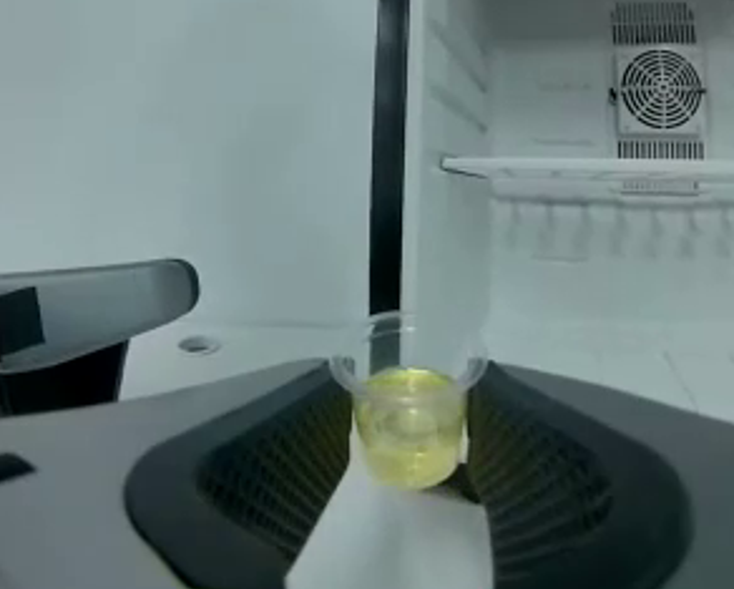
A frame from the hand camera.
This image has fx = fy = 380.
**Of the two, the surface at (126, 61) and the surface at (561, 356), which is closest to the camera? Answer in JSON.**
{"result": "surface at (561, 356)"}

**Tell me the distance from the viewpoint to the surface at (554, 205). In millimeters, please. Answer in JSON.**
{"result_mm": 349}

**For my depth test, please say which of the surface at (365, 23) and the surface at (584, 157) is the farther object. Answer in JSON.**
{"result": "surface at (365, 23)"}

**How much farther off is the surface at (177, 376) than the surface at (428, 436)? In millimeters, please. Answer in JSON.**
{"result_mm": 307}

